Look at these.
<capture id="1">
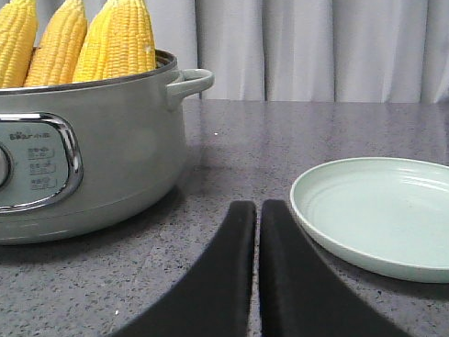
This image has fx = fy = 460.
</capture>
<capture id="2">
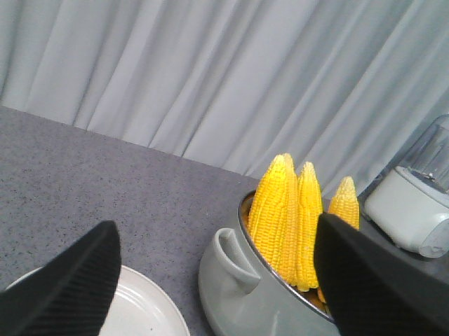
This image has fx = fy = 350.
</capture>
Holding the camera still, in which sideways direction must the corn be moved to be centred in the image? Left
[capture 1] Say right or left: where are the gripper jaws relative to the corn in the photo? Right
